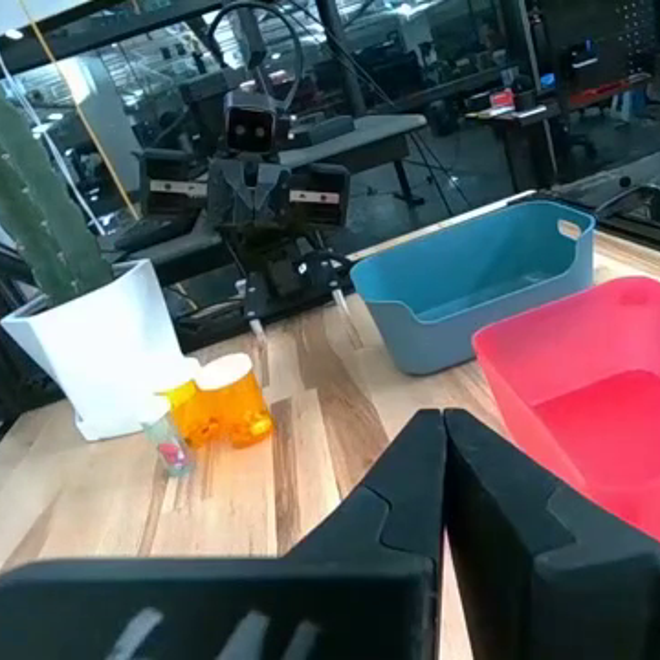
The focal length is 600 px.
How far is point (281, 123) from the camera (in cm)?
57.4
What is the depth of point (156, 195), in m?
0.53
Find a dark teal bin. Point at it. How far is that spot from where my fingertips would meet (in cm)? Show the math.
Where the fingertips would meet: at (451, 432), depth ≈ 10.9 cm
Dark teal bin: at (499, 264), depth ≈ 61.4 cm
Ahead = object depth - fingertip depth = 61.4 - 10.9 = 50.5 cm
Right of the fingertips ≈ 9.9 cm
Down from the fingertips ≈ -8.7 cm
Distance = sqrt(ahead^2 + right^2 + down^2) = sqrt(50.5^2 + 9.9^2 + (-8.7)^2) = 52.2 cm
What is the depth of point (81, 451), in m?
0.57
